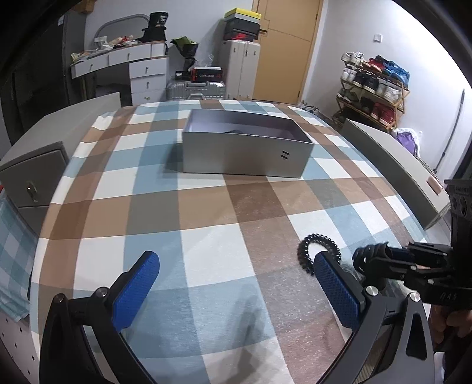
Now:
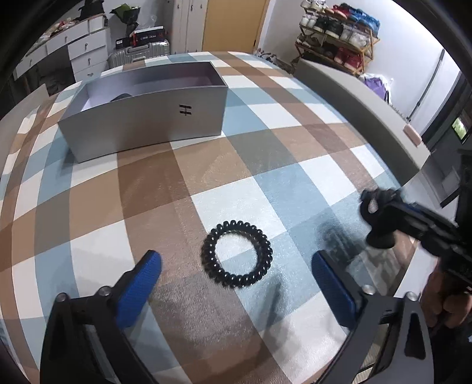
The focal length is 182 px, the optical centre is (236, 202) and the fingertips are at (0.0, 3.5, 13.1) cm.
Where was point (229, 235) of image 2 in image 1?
[314, 243]
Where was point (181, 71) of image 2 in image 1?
[270, 122]
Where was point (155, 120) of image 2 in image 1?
[260, 157]
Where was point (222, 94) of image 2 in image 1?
[310, 149]
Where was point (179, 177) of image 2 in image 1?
[277, 202]
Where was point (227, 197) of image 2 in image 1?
[310, 219]
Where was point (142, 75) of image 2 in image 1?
[236, 117]
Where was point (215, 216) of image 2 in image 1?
[304, 230]
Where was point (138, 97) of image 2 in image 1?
[255, 137]
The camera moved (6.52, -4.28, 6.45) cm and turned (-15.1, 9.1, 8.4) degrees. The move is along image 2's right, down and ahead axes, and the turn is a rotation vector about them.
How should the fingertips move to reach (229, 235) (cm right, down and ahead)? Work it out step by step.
Same point in image 1: (314, 243)
Lens distortion: too large to triangulate
Depth ≈ 14.4 cm
Right of the camera = (x - centre x) × depth / focal length = (229 - 236) × 14.4 / 182 = -0.6 cm
Down from the camera = (y - centre y) × depth / focal length = (235 - 202) × 14.4 / 182 = 2.6 cm
From the fingertips = (right, down, depth) - fingertips = (-0.6, 2.6, 14.4) - (0.0, 3.5, 13.1) = (-0.6, -0.9, 1.3) cm
Would the fingertips close on that exact spot? no
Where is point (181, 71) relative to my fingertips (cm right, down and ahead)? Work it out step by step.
Same point in image 1: (270, 122)
Lens distortion: too large to triangulate
Depth ≈ 19.0 cm
Right of the camera ≈ -7.4 cm
Down from the camera ≈ -17.6 cm
From the fingertips = (right, down, depth) - fingertips = (-7.4, -17.6, 19.0) - (0.0, 3.5, 13.1) = (-7.4, -21.1, 5.9) cm
Would the fingertips close on that exact spot? no
